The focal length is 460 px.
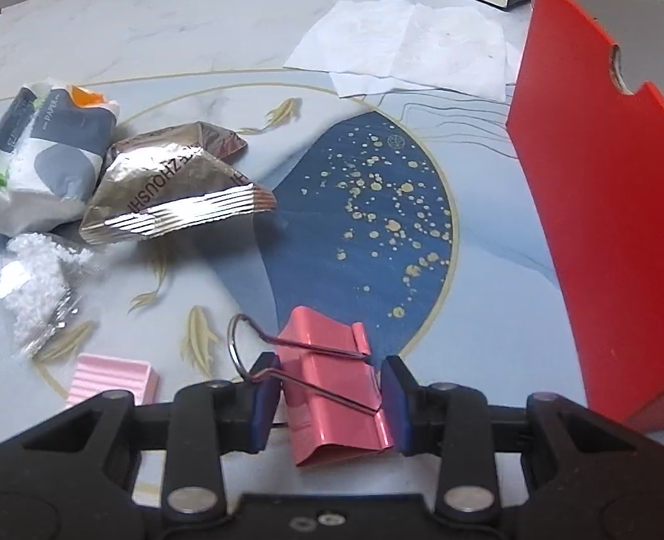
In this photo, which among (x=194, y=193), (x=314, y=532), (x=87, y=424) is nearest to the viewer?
(x=314, y=532)

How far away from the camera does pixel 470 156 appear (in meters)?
0.267

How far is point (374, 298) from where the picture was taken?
21.1 cm

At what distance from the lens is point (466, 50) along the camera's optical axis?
343mm

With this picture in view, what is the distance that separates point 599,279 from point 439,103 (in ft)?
0.581

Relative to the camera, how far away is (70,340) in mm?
198

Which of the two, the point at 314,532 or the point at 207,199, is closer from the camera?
the point at 314,532

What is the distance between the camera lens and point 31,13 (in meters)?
0.494

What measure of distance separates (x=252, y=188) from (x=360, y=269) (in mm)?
62

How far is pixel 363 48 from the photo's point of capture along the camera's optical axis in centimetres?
34.3

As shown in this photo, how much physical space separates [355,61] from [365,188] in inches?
5.45

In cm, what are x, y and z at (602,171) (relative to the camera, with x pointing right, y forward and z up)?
(11.1, 16.7, 3.9)

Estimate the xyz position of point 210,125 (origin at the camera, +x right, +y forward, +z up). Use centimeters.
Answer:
(-6.5, 23.7, 7.7)

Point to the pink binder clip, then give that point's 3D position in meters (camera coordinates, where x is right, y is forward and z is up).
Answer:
(334, 392), at (0.001, 0.141, -0.037)

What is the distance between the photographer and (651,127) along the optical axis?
12.9cm

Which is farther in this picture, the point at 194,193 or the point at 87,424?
the point at 194,193

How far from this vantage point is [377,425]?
144mm

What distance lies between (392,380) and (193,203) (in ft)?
0.414
